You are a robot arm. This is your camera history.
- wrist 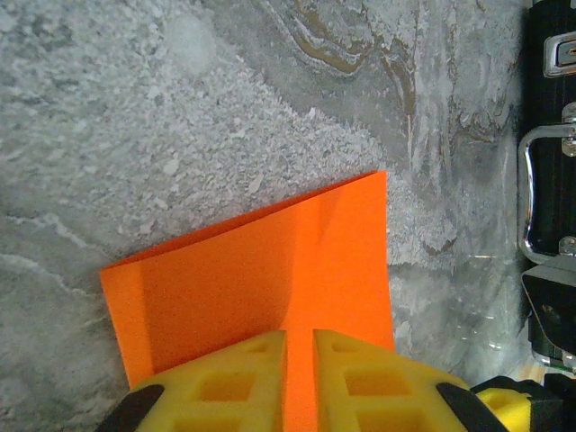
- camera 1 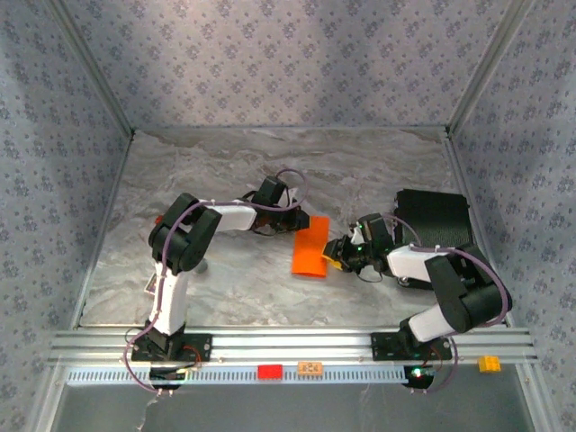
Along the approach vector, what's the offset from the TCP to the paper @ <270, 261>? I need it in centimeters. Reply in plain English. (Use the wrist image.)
Around 1.1 centimeters to go.
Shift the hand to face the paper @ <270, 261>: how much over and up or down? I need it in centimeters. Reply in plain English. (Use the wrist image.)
Correction is 0.7 centimeters to the left and 2.1 centimeters up.
